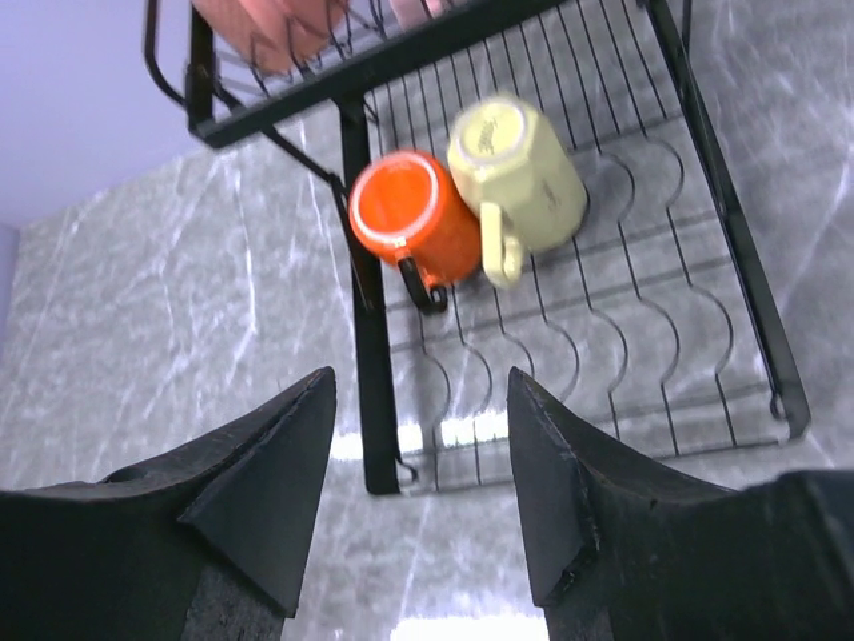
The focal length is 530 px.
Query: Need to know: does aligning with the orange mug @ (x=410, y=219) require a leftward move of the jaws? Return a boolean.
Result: True
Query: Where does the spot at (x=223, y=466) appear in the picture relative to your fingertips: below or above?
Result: Below
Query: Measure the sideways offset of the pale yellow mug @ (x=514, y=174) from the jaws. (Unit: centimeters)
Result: 5.2 centimeters to the right
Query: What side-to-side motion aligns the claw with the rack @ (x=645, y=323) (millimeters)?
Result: 162 millimeters to the right
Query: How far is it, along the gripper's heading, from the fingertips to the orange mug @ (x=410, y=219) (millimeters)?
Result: 212 millimeters
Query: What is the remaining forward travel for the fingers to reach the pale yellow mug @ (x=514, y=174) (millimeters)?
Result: 201 millimeters
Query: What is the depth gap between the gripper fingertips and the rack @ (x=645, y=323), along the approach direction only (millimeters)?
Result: 171 millimeters
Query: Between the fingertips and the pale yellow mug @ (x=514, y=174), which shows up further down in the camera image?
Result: The fingertips
